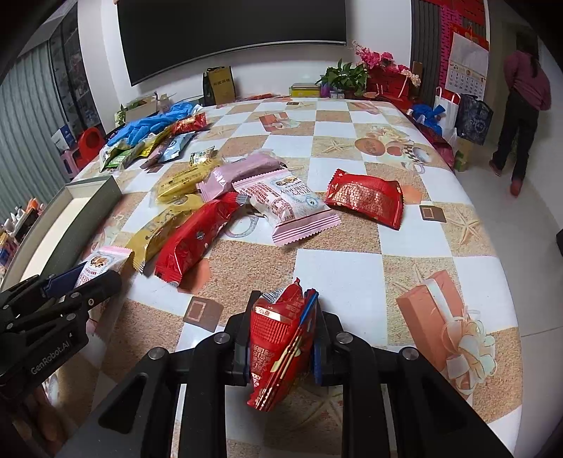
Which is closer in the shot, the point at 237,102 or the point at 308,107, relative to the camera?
the point at 308,107

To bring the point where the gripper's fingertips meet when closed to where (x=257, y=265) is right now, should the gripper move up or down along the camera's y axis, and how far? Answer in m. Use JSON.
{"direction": "up", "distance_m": 0.020}

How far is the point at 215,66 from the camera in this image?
1.196 metres

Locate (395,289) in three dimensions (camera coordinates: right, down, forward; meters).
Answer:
(0.073, 0.031, 0.126)

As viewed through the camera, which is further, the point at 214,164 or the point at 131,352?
the point at 214,164

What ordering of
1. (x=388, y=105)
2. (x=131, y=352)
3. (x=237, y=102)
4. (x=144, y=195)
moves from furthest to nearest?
(x=237, y=102) > (x=388, y=105) > (x=144, y=195) > (x=131, y=352)

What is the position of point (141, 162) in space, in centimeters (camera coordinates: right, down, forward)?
(-23.8, -13.1, 29.1)

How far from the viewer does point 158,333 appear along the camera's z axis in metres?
0.118

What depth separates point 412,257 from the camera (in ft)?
0.458

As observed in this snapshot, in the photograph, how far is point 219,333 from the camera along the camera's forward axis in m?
0.079

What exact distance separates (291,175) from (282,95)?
1.527 metres

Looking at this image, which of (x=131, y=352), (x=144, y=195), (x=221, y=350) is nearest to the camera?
(x=221, y=350)

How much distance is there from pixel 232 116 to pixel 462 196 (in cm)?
40.5

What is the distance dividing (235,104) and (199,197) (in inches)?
14.35

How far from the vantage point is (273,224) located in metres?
0.164

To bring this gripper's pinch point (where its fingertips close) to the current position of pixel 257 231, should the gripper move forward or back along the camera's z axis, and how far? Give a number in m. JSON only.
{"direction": "forward", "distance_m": 0.038}

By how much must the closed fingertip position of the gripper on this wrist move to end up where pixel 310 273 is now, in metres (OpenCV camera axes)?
(0.016, -0.015, 0.011)

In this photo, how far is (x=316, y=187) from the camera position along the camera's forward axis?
197 millimetres

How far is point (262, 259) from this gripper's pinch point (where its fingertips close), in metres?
0.036

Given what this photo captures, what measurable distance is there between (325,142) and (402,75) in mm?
1247

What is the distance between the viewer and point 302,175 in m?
0.211

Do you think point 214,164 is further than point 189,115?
No

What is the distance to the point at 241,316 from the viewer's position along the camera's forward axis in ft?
0.305

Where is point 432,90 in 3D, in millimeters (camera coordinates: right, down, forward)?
(972, -989, 913)

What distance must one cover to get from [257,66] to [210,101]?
42.6 cm

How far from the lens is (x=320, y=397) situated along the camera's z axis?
9.1cm

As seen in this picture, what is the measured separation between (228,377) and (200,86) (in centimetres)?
193.3
